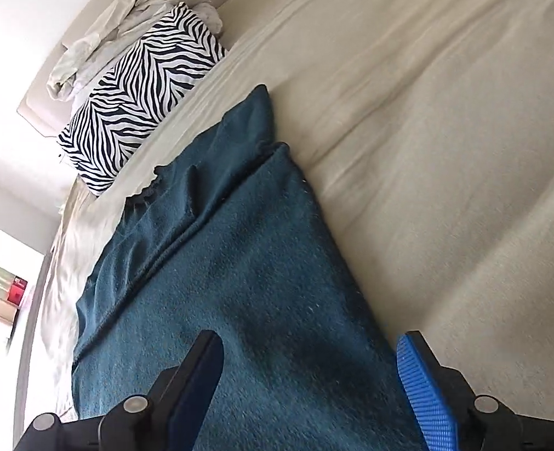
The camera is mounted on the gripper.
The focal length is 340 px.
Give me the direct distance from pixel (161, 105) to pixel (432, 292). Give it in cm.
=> 86.7 centimeters
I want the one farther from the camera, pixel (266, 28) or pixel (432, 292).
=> Pixel (266, 28)
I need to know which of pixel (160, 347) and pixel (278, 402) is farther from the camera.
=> Pixel (160, 347)
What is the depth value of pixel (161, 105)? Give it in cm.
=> 84.4 centimeters
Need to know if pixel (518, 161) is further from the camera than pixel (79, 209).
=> Nope
